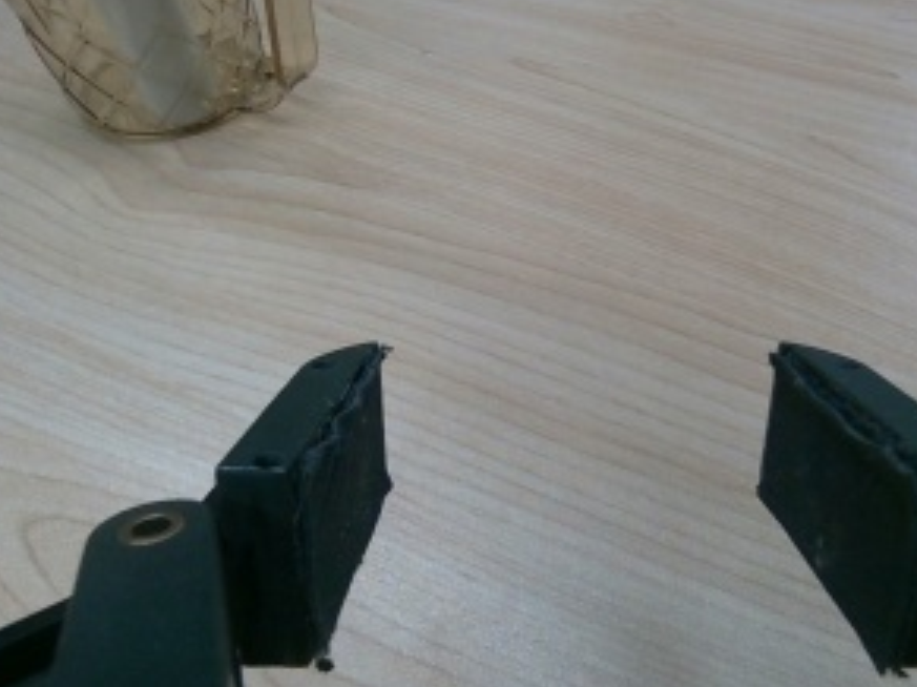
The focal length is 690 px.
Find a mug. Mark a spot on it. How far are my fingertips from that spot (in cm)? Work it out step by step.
Where the fingertips would meet: at (572, 386), depth ≈ 11.2 cm
Mug: at (149, 48), depth ≈ 21.5 cm
Ahead = object depth − fingertip depth = 21.5 − 11.2 = 10.3 cm
Right of the fingertips ≈ -12.5 cm
Down from the fingertips ≈ -10.0 cm
Total distance = √(ahead² + right² + down²) = √(10.3² + (-12.5)² + (-10.0)²) = 19.0 cm
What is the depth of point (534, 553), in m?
0.151
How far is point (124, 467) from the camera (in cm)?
16.2
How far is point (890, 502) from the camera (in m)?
0.072
